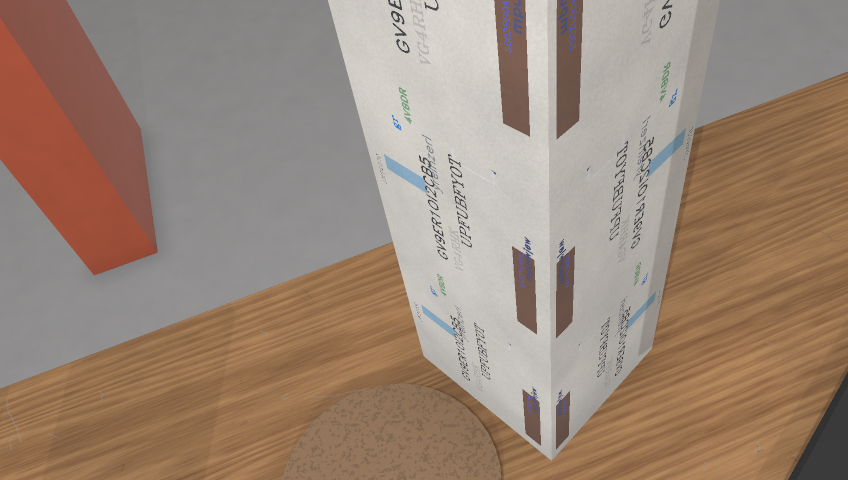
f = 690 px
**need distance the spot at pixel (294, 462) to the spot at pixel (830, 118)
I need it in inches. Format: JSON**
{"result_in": 12.7}

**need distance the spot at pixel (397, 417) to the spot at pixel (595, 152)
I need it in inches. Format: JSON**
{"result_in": 6.4}

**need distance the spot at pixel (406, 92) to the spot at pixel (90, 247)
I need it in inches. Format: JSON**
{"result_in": 53.2}

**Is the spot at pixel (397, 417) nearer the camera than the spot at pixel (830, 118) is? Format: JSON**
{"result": true}

